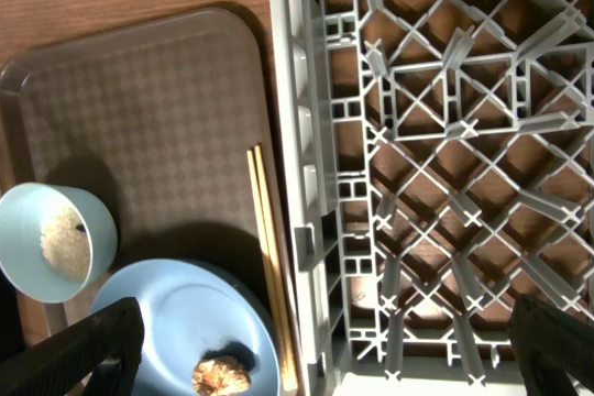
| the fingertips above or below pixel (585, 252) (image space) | below |
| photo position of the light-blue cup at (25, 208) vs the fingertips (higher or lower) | higher |
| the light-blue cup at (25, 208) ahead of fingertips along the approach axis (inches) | 9.6 |
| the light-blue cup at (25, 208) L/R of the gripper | left |
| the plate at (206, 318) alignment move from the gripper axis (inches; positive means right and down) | [-5.0, 7.7] |
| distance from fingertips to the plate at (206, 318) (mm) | 313 |
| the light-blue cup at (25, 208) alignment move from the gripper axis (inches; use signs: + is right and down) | [-12.1, 3.5] |
